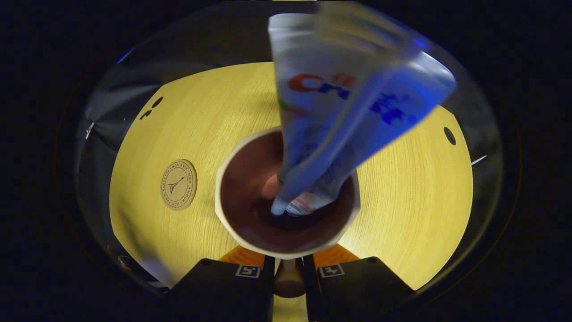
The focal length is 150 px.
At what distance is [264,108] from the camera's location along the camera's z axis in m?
0.214

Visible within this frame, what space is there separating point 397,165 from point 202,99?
1.262 feet

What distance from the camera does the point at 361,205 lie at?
0.504 feet

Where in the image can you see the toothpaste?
(308, 103)

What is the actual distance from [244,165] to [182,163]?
0.576 ft

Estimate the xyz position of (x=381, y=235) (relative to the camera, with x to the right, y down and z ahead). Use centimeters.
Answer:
(12.6, 10.4, 13.6)

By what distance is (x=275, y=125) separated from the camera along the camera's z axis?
202 mm

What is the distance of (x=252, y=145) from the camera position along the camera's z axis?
8.4 cm

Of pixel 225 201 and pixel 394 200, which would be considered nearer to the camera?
pixel 225 201

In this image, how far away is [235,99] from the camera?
22.8 cm

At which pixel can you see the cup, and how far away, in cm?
[232, 179], 8.3 cm

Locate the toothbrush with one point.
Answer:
(339, 134)

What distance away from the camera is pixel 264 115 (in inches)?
8.23

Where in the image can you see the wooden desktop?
(415,188)

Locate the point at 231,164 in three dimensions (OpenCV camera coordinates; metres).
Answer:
(-0.032, 0.000, 0.079)

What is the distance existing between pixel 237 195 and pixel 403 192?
0.688 ft

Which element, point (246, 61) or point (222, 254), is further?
point (246, 61)

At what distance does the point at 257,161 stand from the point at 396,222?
0.652ft

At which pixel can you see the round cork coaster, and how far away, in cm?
(178, 184), 18.0 cm

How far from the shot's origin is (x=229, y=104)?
0.735ft

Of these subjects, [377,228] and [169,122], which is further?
[169,122]

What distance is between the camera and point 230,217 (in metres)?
0.072
